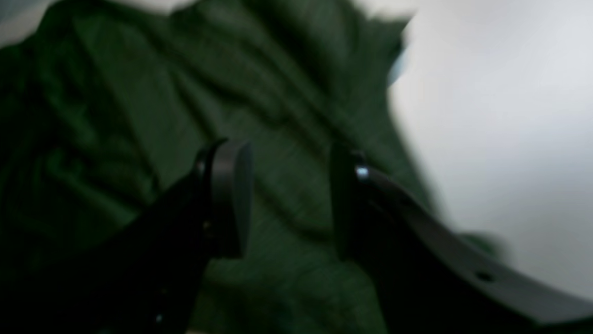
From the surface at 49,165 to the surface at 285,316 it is 29.7 centimeters.
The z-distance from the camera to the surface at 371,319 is 18.7 centimeters.
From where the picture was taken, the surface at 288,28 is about 27.4 centimeters away.
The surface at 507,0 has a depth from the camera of 24.5 centimeters.
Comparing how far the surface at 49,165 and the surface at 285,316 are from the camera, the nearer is the surface at 285,316.
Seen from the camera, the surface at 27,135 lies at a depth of 32.2 centimeters.
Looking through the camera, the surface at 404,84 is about 24.5 centimeters away.
